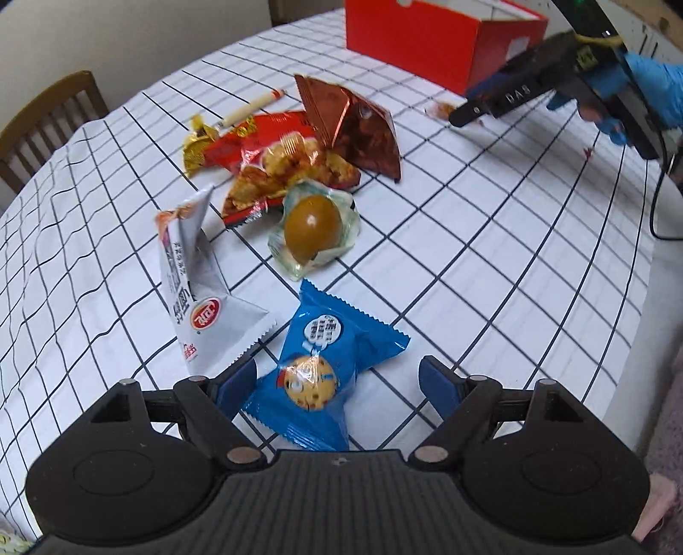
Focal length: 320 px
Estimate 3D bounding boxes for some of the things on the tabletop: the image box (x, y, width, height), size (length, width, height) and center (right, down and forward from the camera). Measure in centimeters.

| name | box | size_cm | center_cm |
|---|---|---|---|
| white snack packet | [156, 187, 120, 190] | [10.8, 6.1, 5.4] | [-8.9, 0.2, 18.8] |
| brown egg in plastic | [284, 195, 58, 69] | [4.0, 3.4, 3.1] | [-1.9, -2.9, 21.5] |

